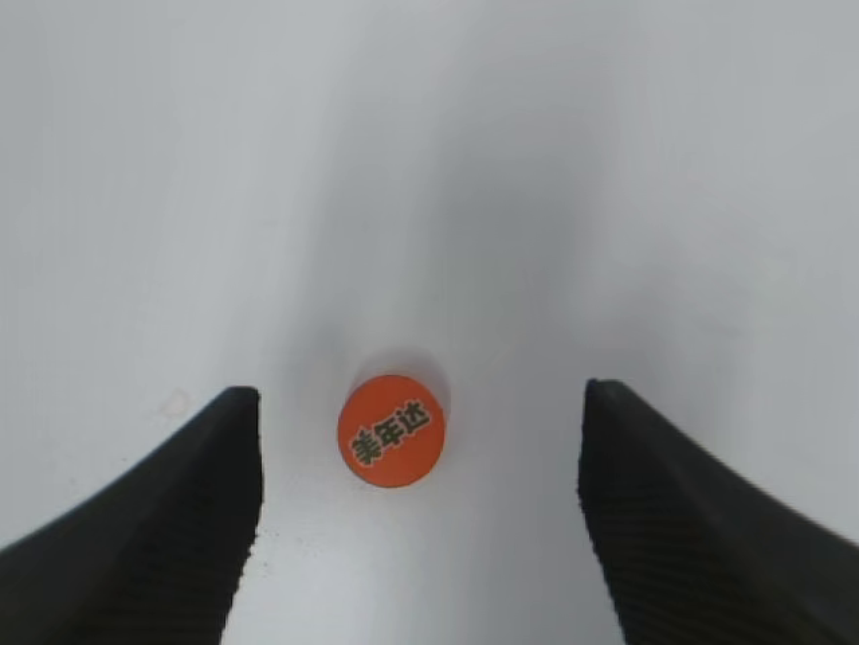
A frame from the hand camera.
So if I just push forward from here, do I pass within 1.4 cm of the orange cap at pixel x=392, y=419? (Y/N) N
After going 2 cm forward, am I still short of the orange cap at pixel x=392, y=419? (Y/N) Y
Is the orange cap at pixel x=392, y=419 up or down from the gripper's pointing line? down
